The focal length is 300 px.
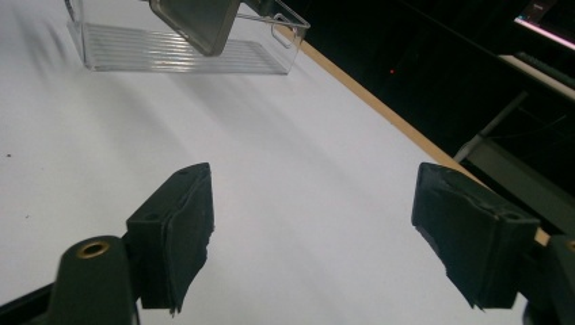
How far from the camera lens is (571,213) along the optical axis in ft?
4.330

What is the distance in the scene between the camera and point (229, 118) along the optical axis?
29.9 centimetres

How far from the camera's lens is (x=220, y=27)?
18.8 cm

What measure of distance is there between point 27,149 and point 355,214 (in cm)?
25.0

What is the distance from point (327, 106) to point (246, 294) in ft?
0.934

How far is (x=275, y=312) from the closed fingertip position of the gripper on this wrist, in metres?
0.106

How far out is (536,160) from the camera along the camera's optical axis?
1473 mm

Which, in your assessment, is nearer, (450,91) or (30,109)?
(30,109)

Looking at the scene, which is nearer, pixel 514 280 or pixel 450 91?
pixel 514 280

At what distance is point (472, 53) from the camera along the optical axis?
950 millimetres

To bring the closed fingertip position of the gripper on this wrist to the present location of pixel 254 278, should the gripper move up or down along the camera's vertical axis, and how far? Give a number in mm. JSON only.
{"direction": "down", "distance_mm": 67}

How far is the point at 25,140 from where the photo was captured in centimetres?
19.6

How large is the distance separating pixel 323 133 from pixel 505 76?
2.913 feet

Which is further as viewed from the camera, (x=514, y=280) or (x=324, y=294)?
(x=324, y=294)

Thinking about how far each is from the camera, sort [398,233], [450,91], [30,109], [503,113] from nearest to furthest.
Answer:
1. [30,109]
2. [398,233]
3. [503,113]
4. [450,91]

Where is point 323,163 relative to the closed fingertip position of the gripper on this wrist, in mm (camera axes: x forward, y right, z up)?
(192, 29, 6)

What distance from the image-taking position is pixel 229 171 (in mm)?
246

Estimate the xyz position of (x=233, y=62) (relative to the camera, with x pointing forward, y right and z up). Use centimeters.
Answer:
(38.4, -6.9, 13.0)

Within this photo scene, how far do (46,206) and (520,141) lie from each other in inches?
72.64

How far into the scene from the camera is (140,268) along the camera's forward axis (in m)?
0.064

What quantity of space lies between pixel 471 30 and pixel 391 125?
172.9 cm

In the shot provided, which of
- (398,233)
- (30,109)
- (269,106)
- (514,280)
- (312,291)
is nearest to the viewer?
(514,280)

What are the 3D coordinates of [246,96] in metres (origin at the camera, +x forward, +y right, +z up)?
(0.341, -0.047, 0.076)

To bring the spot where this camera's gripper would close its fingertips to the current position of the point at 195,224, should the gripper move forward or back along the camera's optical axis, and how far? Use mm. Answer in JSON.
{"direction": "back", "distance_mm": 34}

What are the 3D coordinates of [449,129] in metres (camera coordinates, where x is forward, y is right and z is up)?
(1.690, 0.938, 0.190)

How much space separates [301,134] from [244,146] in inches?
3.05

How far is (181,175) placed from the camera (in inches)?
3.39
